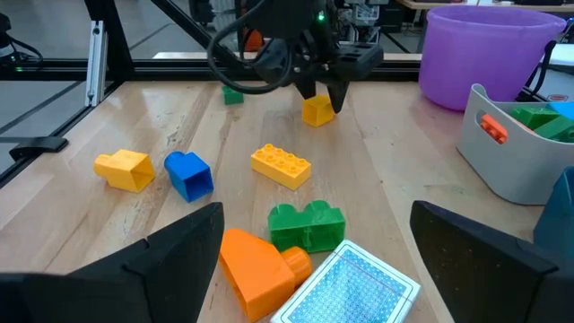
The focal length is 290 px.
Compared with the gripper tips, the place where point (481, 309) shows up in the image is lower.
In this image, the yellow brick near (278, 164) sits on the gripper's left.
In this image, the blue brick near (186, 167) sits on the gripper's left.
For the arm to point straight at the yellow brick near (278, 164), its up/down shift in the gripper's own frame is 57 millimeters down.
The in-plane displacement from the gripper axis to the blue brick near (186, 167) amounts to 115 millimeters left and 52 millimeters down.
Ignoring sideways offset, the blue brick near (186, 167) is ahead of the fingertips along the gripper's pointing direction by 179 millimeters.
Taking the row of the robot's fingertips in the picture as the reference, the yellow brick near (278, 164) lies above it.
